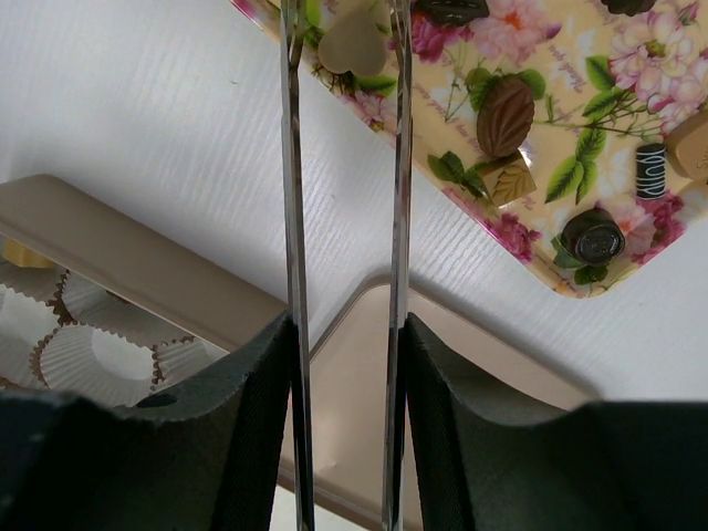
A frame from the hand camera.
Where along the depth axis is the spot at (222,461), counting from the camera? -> roughly 6.4 centimetres
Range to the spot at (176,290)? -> roughly 21.8 centimetres
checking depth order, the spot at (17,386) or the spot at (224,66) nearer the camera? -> the spot at (224,66)
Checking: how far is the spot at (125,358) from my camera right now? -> roughly 28.1 centimetres
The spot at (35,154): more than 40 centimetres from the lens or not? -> nope
